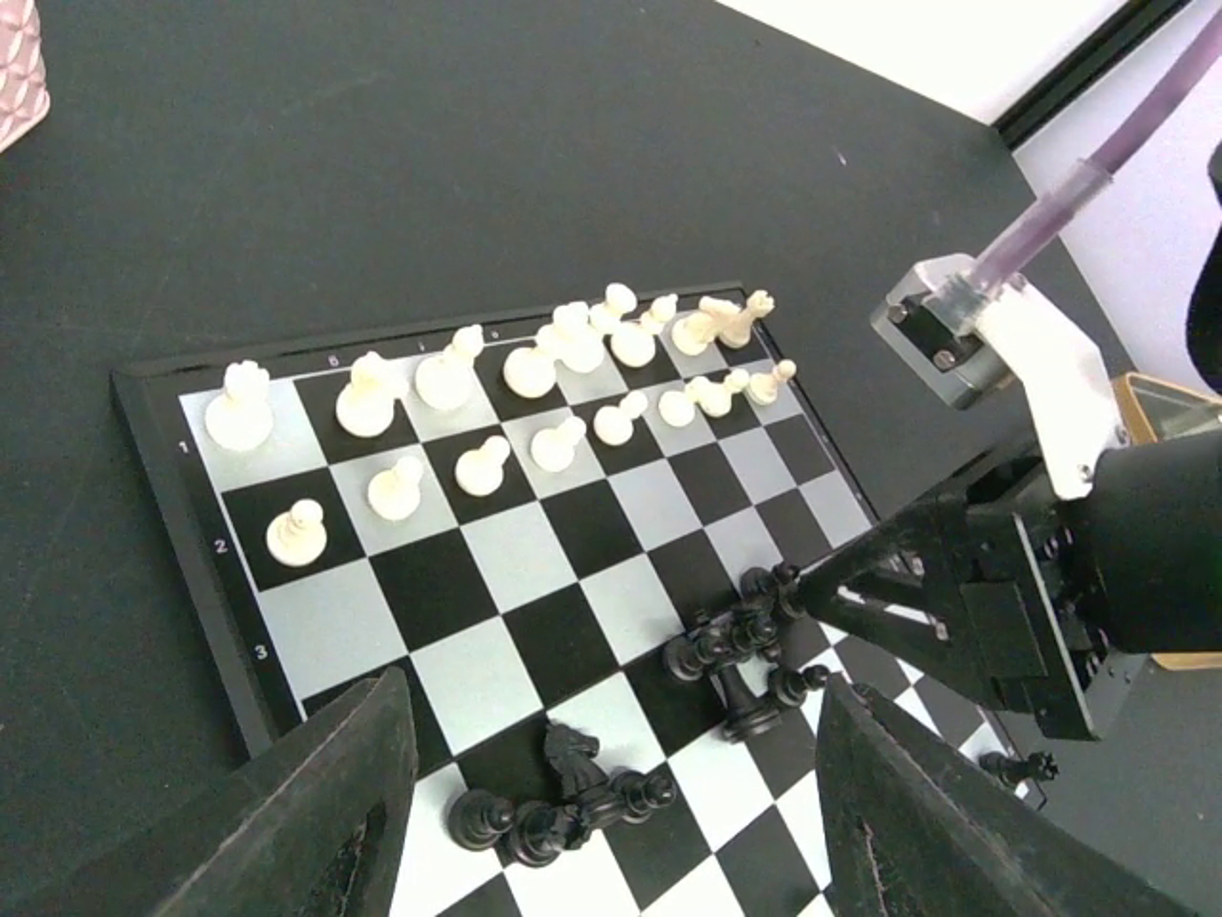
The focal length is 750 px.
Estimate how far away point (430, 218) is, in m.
0.319
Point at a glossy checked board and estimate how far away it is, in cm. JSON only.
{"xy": [527, 602], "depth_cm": 24.2}
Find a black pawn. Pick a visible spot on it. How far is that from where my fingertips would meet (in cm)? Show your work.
Where the fingertips would meet: pixel (619, 721), depth ≈ 9.6 cm
Black pawn: pixel (482, 816), depth ≈ 19.2 cm
Forward = object depth − fingertip depth = 19.2 − 9.6 = 9.6 cm
Right of the fingertips ≈ -3.5 cm
Down from the fingertips ≈ 5.8 cm
Distance = √(forward² + right² + down²) = √(9.6² + (-3.5)² + 5.8²) = 11.7 cm
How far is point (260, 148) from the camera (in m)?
0.292
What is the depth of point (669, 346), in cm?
33.2
